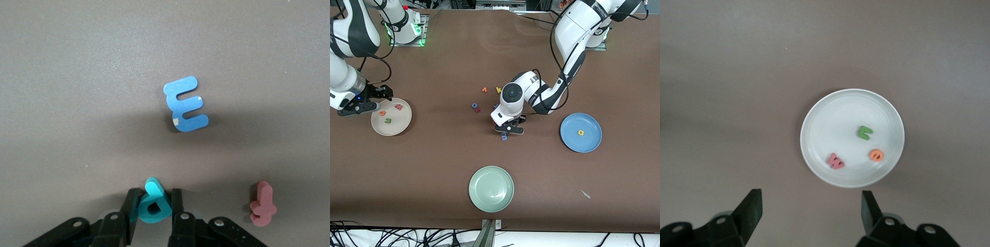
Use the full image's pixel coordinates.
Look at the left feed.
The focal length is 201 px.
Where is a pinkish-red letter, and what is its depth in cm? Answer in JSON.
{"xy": [263, 205], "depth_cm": 15.0}
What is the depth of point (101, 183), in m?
0.16
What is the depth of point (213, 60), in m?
0.14
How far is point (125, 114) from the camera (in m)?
0.15
